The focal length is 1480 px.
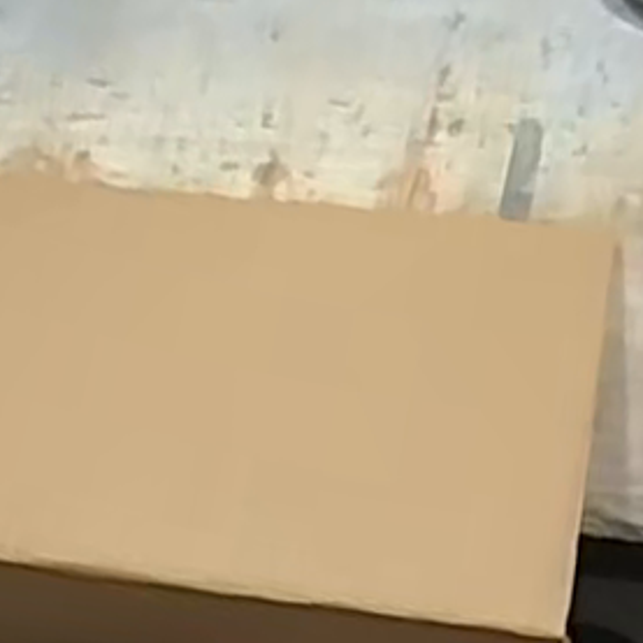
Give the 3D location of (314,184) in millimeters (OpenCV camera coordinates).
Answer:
(-3, -63, 683)

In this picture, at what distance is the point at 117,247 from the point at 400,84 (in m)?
0.16

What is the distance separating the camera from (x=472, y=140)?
2.263 feet

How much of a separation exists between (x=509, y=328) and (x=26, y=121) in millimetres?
256

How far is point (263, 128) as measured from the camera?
71.1cm

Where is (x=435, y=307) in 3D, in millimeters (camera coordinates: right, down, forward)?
(54, -7, 704)

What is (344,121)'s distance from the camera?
2.327ft

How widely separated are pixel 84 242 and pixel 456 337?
0.18 metres

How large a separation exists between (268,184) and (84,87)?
123 mm

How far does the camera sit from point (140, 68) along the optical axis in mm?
744

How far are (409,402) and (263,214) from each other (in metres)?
0.12

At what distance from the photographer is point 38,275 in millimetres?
727

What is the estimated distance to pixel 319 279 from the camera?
2.316 ft

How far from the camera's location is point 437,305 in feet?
2.30

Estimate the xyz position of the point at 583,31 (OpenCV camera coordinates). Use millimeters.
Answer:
(131, -145, 729)

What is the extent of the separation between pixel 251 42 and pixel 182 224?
113 mm

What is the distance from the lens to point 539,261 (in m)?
0.67

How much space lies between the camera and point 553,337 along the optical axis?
699mm
